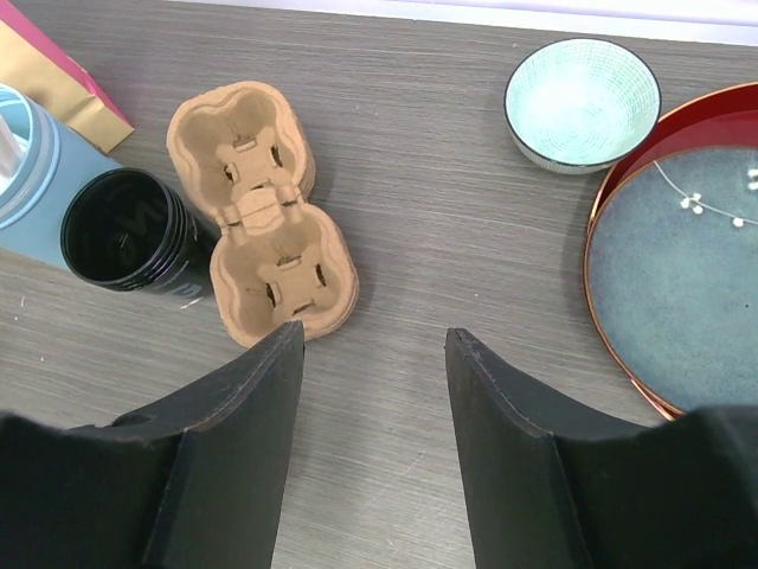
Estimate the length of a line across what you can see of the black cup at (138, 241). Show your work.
Actual size: about 8.6 cm
Opposite edges: (132, 290), (147, 173)
Apparent size = sqrt((147 - 132)^2 + (290 - 173)^2) = 118 px
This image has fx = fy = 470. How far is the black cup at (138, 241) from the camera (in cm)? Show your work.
Distance from the camera = focal length * actual size / apparent size = 470 * 8.6 / 118 = 34.3 cm
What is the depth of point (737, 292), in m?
0.34
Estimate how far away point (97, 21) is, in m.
0.54
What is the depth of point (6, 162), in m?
0.29
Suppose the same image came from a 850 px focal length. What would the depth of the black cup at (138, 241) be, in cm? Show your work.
Distance from the camera = focal length * actual size / apparent size = 850 * 8.6 / 118 = 61.9 cm
